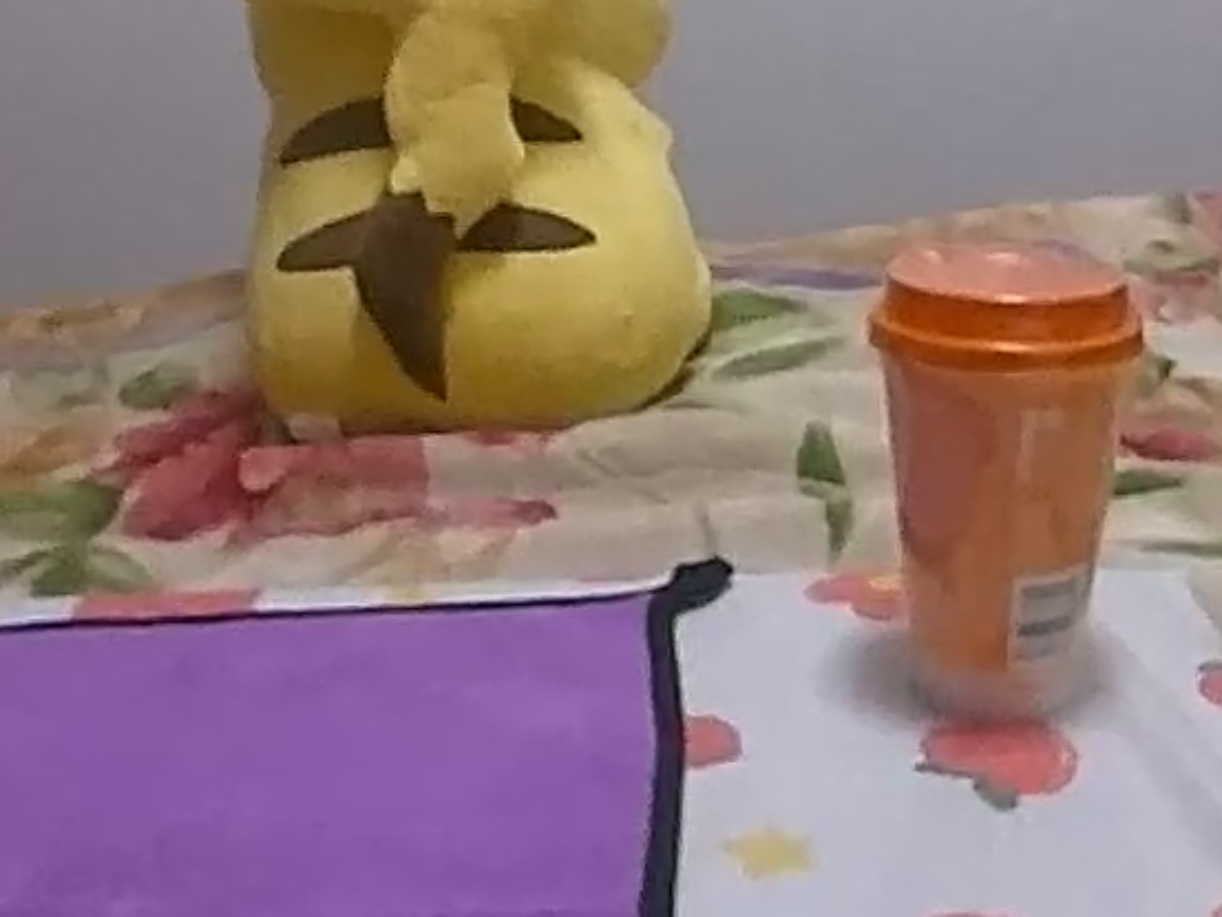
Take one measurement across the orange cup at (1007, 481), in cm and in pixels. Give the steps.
Actual span ≈ 14.5 cm
Endpoints: (1007, 241), (1007, 721)
Apparent span = 721 − 241 = 480 px
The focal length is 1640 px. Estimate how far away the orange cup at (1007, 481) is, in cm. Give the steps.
Distance from the camera = focal length × actual span ÷ apparent span = 1640 × 14.5 ÷ 480 = 49.5 cm
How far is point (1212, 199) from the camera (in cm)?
102.8
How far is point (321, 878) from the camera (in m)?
0.43
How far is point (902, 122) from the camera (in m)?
1.70
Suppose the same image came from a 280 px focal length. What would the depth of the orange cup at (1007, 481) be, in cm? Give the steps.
Distance from the camera = focal length × actual span ÷ apparent span = 280 × 14.5 ÷ 480 = 8.5 cm
